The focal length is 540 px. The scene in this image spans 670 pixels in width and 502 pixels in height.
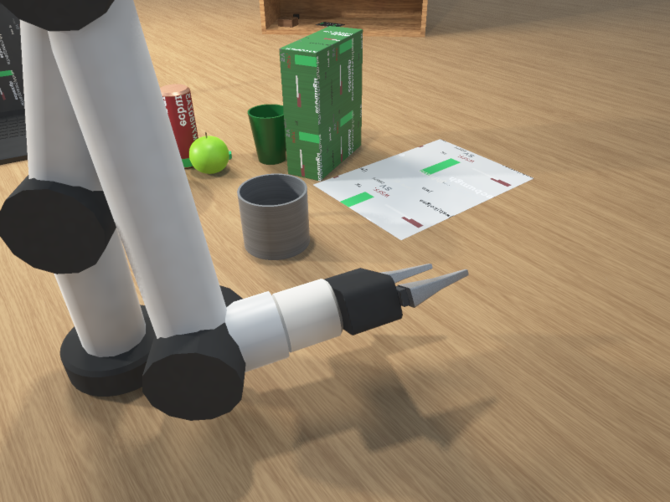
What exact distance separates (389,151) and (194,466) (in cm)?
67.3

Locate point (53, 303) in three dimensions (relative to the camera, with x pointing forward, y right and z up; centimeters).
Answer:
(63.9, -33.5, -6.2)

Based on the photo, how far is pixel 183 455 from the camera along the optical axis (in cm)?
46.6

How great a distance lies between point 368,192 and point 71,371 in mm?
505

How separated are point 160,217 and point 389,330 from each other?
11.69 inches

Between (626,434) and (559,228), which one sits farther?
(559,228)

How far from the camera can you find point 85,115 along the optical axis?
0.36 m

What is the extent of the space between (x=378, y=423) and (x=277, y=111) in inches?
24.37

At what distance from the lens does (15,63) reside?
1.10m

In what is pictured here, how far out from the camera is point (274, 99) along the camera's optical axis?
4.021 feet

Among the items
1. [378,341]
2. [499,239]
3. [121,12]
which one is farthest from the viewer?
[499,239]

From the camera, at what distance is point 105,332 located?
499mm

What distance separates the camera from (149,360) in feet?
1.39

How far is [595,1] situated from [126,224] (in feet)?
7.57

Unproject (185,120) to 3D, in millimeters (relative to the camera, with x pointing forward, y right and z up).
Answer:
(884, -246, 216)

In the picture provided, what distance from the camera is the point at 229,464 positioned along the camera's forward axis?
0.46m

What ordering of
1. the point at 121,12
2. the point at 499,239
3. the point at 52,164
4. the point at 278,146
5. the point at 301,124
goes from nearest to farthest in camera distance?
1. the point at 121,12
2. the point at 52,164
3. the point at 499,239
4. the point at 301,124
5. the point at 278,146

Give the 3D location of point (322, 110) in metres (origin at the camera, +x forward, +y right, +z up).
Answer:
(0.829, -0.020, 0.218)

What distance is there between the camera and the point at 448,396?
515 mm

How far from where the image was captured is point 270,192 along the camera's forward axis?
745mm

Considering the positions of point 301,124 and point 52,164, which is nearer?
point 52,164

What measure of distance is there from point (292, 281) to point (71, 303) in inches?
10.25

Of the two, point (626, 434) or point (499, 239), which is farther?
point (499, 239)
